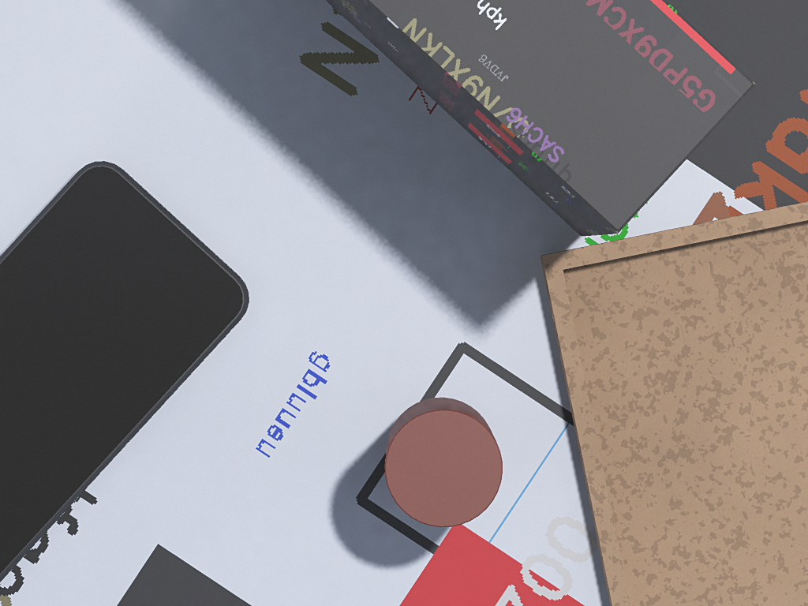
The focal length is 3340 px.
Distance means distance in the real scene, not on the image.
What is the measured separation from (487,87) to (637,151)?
0.156ft

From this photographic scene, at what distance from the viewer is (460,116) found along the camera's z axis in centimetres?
112.3

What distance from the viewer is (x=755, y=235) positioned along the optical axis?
3.861ft

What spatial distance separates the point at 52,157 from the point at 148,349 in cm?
7.6

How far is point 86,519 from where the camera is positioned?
1.181 meters

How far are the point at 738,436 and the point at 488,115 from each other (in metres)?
0.239

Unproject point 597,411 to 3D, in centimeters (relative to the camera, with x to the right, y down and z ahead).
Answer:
(6.8, 3.8, 117.8)

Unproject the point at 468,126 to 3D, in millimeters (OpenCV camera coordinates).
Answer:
(22, -60, 1142)

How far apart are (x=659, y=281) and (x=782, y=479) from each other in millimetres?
82

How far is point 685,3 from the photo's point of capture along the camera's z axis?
1179 mm

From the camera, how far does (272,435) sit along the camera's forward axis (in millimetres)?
1181

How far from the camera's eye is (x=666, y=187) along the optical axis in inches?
46.44

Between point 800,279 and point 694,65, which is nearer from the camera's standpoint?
point 694,65

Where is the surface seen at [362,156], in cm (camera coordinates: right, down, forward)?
(-1.5, -5.2, 117.9)

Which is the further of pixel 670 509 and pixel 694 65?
pixel 670 509

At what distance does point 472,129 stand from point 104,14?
141 mm

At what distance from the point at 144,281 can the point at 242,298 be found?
1.37 inches

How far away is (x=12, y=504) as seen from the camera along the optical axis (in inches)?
46.18

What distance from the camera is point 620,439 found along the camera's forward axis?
3.865ft

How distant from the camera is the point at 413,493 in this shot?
1.092 meters

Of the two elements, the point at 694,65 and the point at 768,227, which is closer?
the point at 694,65
